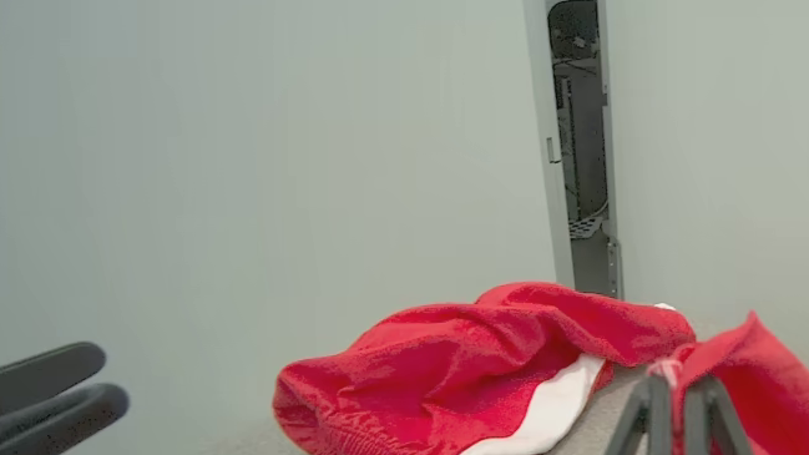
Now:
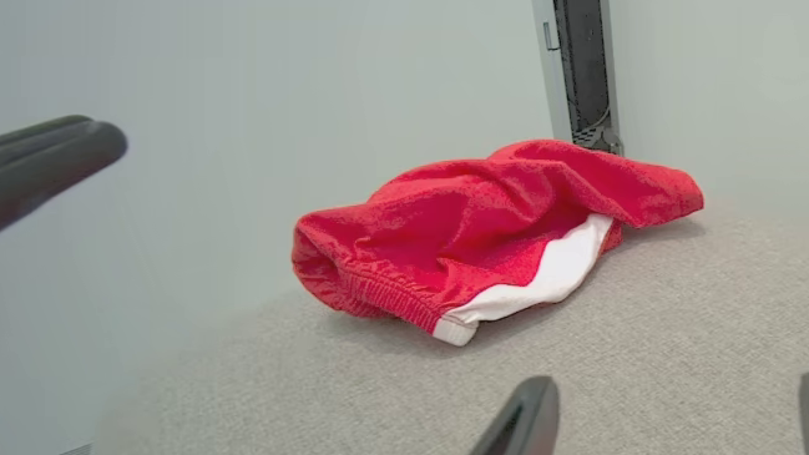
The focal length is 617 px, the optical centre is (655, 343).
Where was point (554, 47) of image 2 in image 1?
[556, 159]
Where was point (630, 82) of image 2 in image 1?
[627, 187]
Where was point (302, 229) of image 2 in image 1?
[284, 379]
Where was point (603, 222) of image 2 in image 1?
[595, 363]
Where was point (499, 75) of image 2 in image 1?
[499, 184]
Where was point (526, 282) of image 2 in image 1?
[512, 431]
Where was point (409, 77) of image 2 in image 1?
[411, 186]
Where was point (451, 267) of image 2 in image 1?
[436, 414]
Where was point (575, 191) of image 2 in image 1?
[566, 334]
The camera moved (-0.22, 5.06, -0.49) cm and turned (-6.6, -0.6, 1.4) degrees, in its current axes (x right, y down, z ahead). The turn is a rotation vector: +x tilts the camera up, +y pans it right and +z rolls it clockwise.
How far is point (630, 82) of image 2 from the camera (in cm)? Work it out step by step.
Same point in image 1: (627, 187)
Lens distortion: small
With the camera's turn undone = (627, 187) rotated by (6.6, 0.6, -1.4) degrees = (628, 110)
Parallax in y = 110 - 82 = 28 px
Pixels from centre = 110 - 343 = -233 px
Depth = (focal length * move down - pixels from centre * move ahead) / parallax = (617 * 5.06 - (-233) * (-0.49)) / 28 = (3122.02 - 114.17) / 28 = 3007.85 / 28 = 107.4 cm
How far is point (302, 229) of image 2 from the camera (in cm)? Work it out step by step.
Same point in image 1: (284, 379)
Lens distortion: small
With the camera's turn undone = (284, 379) rotated by (6.6, 0.6, -1.4) degrees = (293, 317)
Parallax in y = 317 - 229 = 88 px
Pixels from centre = 317 - 343 = -26 px
Depth = (focal length * move down - pixels from centre * move ahead) / parallax = (617 * 5.06 - (-26) * (-0.49)) / 88 = (3122.02 - 12.74) / 88 = 3109.28 / 88 = 35.3 cm
